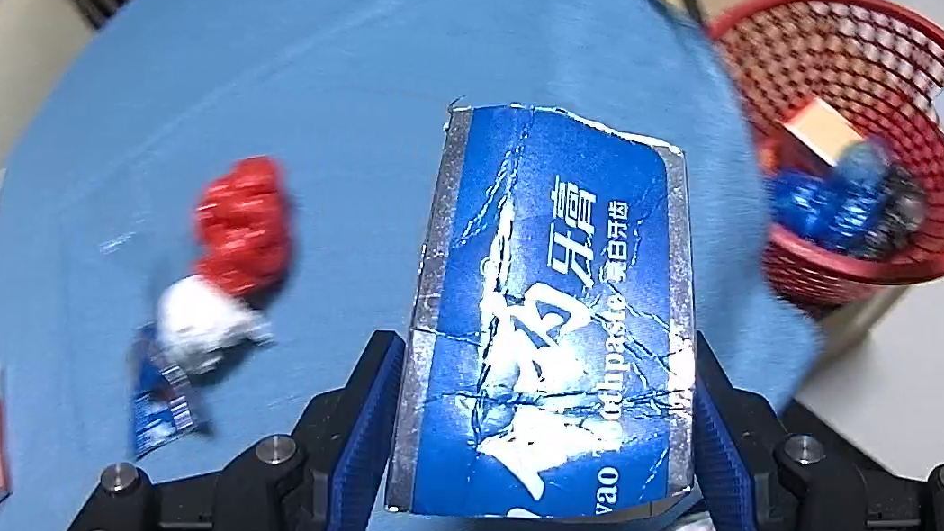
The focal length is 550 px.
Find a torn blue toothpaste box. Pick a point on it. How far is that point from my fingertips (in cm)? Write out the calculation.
Where the fingertips would meet: at (530, 342), depth ≈ 13.1 cm
Torn blue toothpaste box: at (549, 361), depth ≈ 9.7 cm
Forward = object depth - fingertip depth = 9.7 - 13.1 = -3.4 cm
Right of the fingertips ≈ 0.4 cm
Down from the fingertips ≈ -0.5 cm
Total distance = √(forward² + right² + down²) = √((-3.4)² + 0.4² + (-0.5)²) = 3.5 cm
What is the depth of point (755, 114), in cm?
42.5
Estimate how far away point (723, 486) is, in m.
0.077
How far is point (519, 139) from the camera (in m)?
0.117
